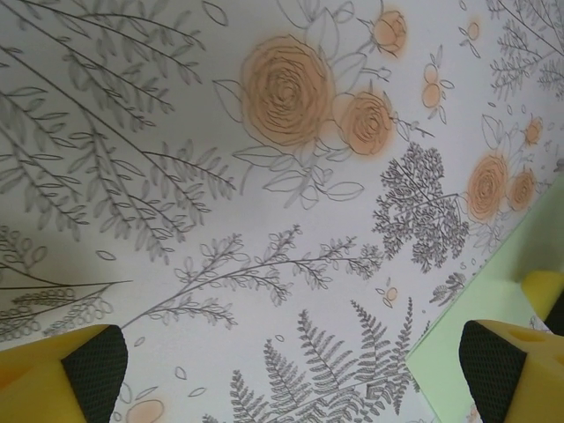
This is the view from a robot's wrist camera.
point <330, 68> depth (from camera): 13.4 centimetres
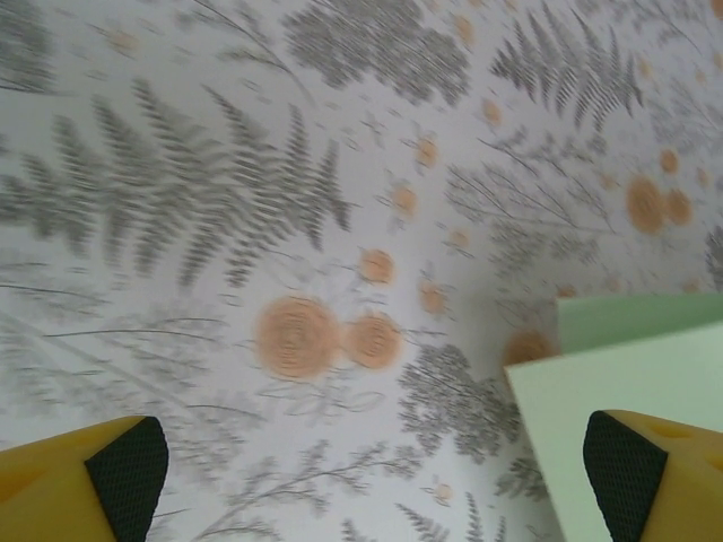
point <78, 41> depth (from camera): 19.4 centimetres
